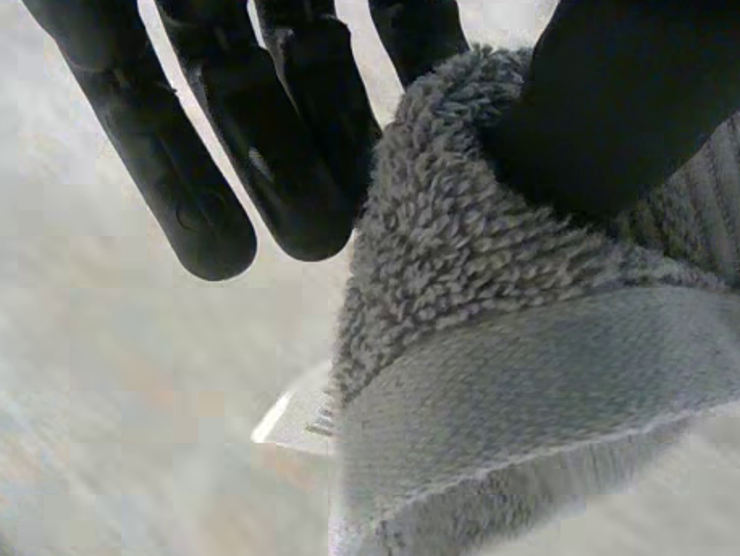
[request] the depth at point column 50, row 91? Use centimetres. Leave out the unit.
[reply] 78.0
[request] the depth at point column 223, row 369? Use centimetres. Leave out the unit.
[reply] 71.4
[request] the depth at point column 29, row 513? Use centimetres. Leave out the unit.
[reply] 67.6
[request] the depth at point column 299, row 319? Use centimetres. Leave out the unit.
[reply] 72.5
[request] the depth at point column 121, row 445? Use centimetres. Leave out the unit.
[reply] 68.7
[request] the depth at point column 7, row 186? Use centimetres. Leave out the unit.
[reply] 74.5
